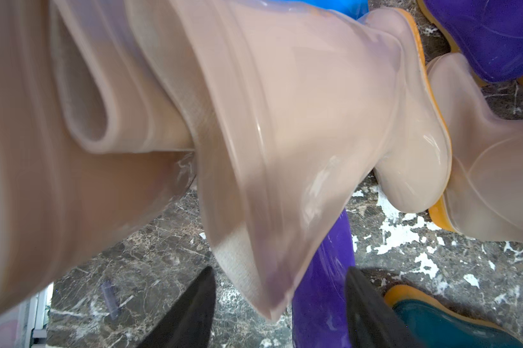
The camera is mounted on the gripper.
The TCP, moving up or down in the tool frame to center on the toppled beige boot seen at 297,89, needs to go 7.1 cm up.
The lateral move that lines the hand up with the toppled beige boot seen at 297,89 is 0.8 cm right.
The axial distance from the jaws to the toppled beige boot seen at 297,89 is 3.0 cm.
